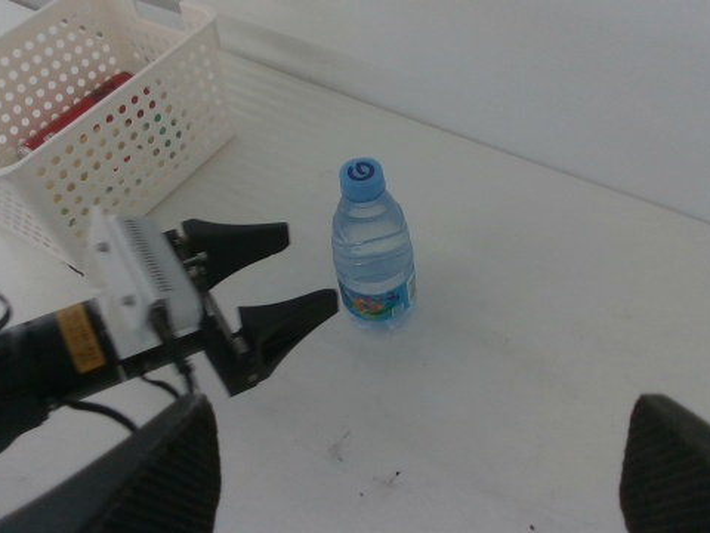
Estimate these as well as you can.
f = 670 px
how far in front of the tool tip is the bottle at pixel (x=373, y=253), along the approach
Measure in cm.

Around 38 cm

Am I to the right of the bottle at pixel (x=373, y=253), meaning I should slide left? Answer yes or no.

Yes

